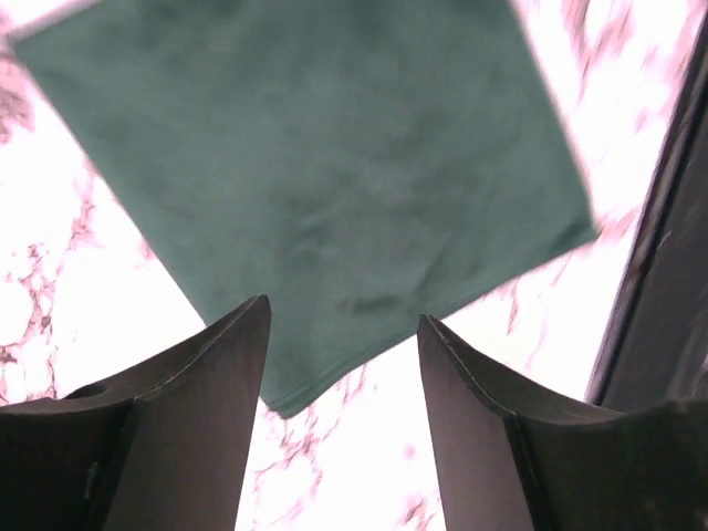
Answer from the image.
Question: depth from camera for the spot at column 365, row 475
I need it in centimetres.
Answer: 29.0 centimetres

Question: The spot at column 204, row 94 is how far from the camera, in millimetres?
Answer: 231 millimetres

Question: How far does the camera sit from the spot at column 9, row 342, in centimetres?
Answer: 24.7 centimetres

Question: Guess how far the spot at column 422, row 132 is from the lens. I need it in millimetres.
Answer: 245 millimetres

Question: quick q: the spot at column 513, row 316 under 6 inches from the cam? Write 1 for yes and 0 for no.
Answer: 0

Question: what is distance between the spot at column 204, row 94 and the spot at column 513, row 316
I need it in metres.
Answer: 0.225 metres

